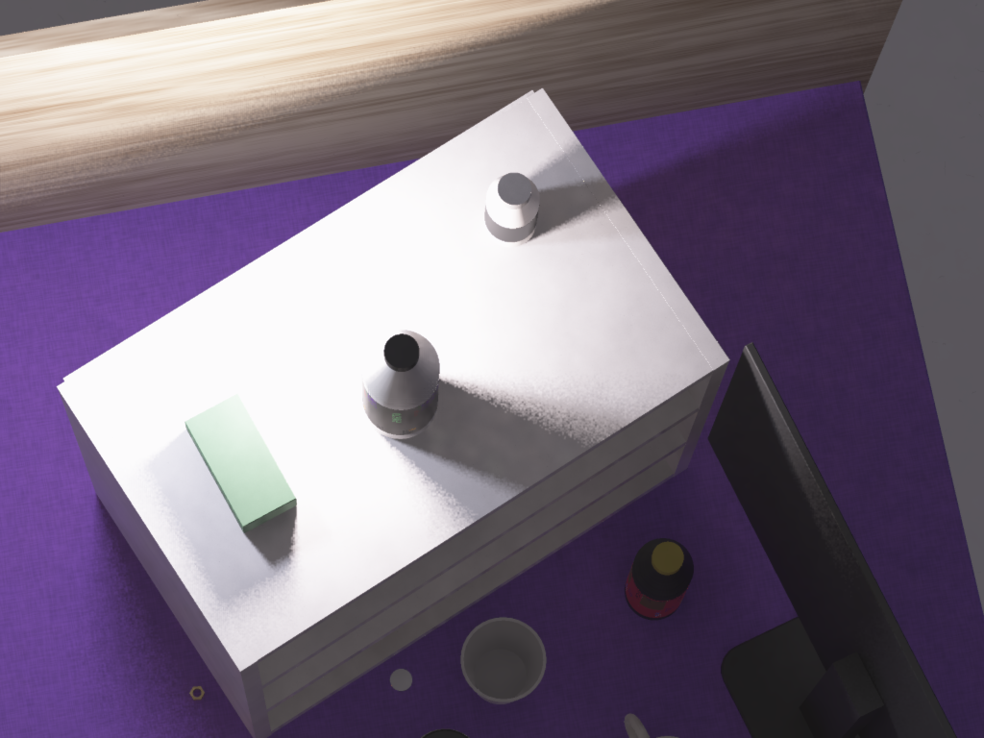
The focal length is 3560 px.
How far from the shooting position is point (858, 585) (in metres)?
3.143

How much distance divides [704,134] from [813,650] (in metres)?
0.550

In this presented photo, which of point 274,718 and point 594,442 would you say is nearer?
point 594,442

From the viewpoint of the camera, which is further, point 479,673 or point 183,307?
point 479,673

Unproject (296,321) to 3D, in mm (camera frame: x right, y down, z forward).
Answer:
(-174, -42, 3159)

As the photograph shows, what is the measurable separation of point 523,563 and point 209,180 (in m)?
0.502

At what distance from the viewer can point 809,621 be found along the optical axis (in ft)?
11.238

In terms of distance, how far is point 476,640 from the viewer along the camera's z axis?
11.398 feet

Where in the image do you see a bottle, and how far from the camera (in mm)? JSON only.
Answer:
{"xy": [400, 383], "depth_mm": 2993}

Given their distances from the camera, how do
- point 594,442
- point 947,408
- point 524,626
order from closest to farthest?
point 594,442 → point 524,626 → point 947,408

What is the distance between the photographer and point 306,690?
11.511 ft

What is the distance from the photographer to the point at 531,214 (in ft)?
10.214

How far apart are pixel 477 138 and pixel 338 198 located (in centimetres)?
46.9

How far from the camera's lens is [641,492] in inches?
140.47

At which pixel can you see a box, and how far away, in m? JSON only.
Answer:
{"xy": [240, 463], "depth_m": 3.097}

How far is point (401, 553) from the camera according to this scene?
3111 millimetres

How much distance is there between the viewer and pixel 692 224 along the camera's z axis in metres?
3.656

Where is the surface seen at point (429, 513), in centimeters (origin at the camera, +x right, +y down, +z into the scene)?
(-5.5, 12.7, 312.0)

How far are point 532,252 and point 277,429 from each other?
279mm
